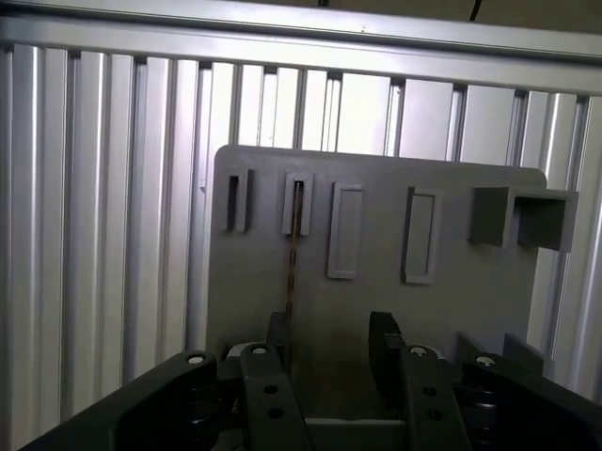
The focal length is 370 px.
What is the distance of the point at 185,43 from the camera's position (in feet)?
0.733

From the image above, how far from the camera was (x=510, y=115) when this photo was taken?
231 mm

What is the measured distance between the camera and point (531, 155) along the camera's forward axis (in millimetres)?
235

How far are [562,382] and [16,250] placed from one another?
36.9 cm

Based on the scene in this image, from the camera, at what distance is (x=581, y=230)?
239 millimetres

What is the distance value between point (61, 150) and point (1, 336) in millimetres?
127

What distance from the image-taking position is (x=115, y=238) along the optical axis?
0.234 metres

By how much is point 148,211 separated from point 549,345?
10.92 inches

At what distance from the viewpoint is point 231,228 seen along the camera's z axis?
22.4 centimetres

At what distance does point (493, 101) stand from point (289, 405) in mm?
227

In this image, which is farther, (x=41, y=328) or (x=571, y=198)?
(x=41, y=328)

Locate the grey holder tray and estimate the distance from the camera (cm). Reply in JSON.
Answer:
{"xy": [451, 310], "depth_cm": 23.5}

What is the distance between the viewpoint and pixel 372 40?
0.229m

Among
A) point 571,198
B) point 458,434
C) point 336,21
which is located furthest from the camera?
point 336,21

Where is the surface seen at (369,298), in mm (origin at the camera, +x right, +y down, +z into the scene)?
(42, 43, 233)

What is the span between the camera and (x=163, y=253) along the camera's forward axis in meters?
0.236

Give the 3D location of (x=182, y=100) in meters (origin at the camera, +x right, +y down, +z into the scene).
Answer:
(-0.073, -0.080, 0.227)

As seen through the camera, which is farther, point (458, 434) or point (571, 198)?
point (571, 198)
